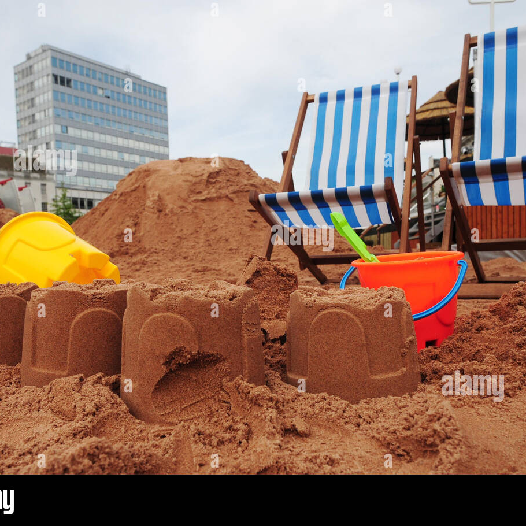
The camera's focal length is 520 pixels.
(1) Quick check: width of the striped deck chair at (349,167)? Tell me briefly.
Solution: Maybe 62 cm.
